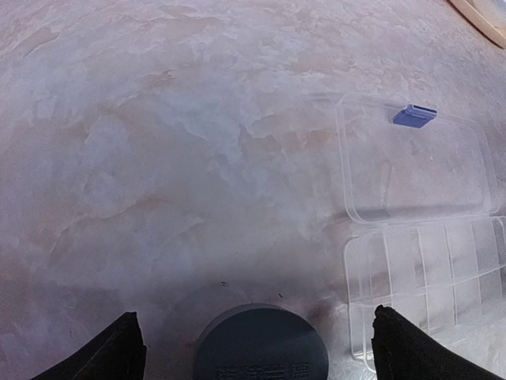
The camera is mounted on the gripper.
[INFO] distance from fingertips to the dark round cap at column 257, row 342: 0.7 cm
